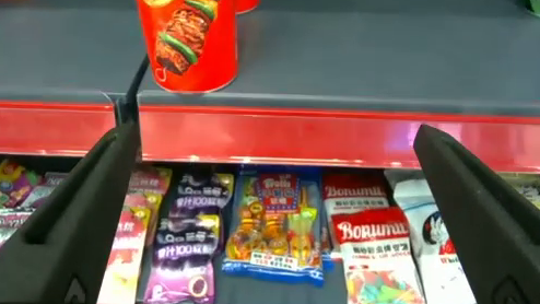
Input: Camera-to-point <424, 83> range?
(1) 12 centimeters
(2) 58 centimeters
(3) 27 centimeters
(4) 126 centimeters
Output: (3) 27 centimeters
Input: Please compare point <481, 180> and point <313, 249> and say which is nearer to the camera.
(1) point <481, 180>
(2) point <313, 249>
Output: (1) point <481, 180>
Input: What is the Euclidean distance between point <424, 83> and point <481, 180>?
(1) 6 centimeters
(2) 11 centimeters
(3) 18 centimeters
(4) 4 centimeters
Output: (3) 18 centimeters
